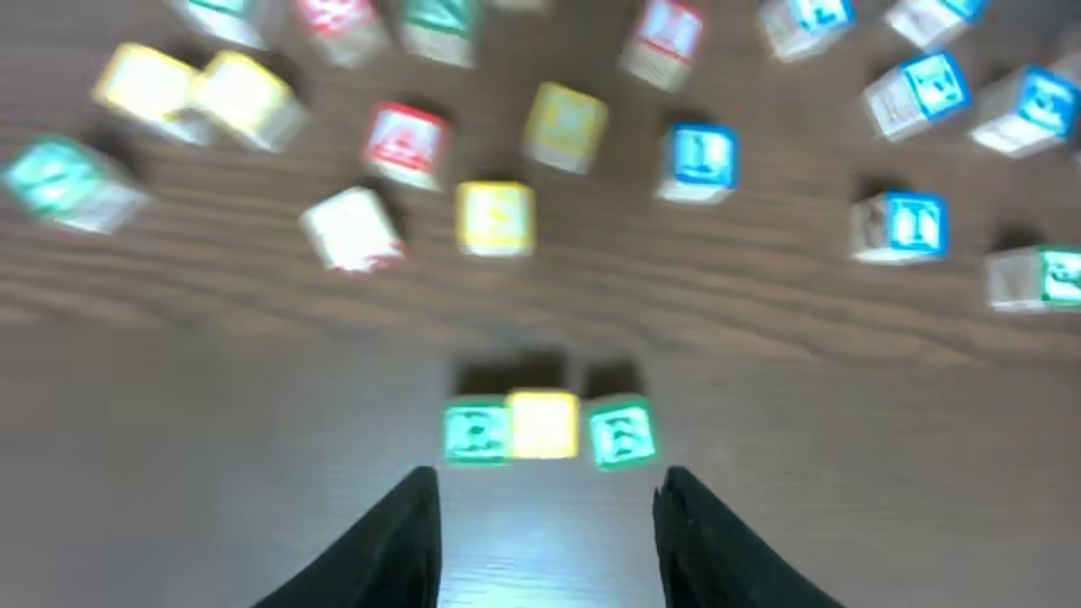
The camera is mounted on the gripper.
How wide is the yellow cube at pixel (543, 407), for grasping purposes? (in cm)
3.0 cm
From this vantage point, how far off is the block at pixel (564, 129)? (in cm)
26.8 cm
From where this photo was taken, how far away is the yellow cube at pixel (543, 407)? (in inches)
10.1 in
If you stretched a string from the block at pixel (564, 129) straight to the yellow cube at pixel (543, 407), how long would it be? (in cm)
13.5 cm
